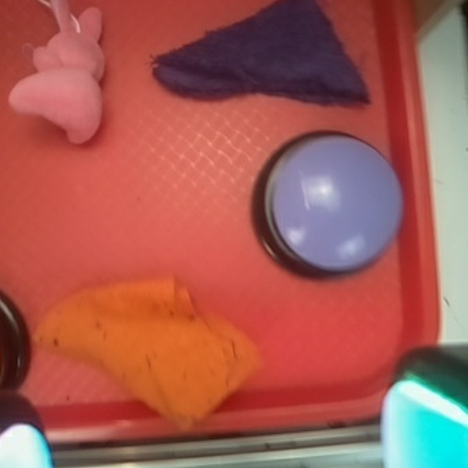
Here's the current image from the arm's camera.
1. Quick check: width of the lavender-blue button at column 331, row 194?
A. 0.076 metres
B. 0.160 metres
A
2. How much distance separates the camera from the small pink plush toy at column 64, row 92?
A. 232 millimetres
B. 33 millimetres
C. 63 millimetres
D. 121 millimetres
A
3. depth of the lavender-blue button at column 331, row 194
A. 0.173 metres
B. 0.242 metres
B
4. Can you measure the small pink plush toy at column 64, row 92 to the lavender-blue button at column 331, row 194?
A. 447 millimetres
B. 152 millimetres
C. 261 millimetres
B
